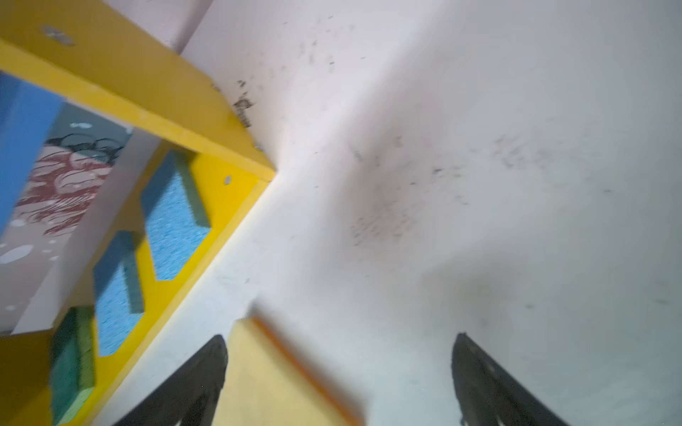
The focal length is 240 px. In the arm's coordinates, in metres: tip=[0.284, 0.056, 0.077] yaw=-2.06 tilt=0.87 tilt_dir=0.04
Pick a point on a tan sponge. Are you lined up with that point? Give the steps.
Tan sponge: at (272, 376)
Where the gripper would land, going straight down: (391, 320)
Error right in the picture ≈ -0.080 m
Error up in the picture ≈ -0.037 m
Picture right, in the arm's axes = (cos(yaw), sin(yaw)) = (cos(-2.06), sin(-2.06)) = (-0.470, -0.883)
Picture up, in the arm's axes = (-sin(yaw), cos(yaw)) = (0.883, -0.470)
Move = error right * picture right + error up * picture up = -0.080 * (-0.470, -0.883) + (-0.037) * (0.883, -0.470) = (0.005, 0.088) m
Target = tip + move = (0.284, 0.056) + (0.005, 0.088) = (0.289, 0.144) m
Distance to move = sqrt(0.005^2 + 0.088^2) = 0.088 m
Lined up (within 0.02 m)? 0.088 >= 0.02, so no
